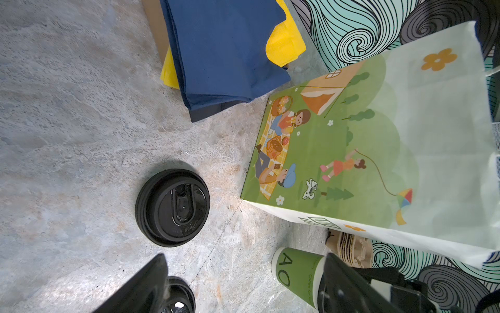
After rotating the image 360 degrees, is the black round plastic sip lid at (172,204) on the right or left of the olive-green cup?
A. right B. left

B

Scanning the photo from its left edge to its right, does the centre come after or before the black round plastic sip lid?
A. after B. before

A

Would the black round plastic sip lid need a longer hook than the olive-green cup to pull it in to the camera?
A. yes B. no

B

Comparing closeness to the camera, which of these claims is a mistake: the black round plastic sip lid is nearer or the olive-green cup is nearer?
A. the olive-green cup is nearer B. the black round plastic sip lid is nearer

A

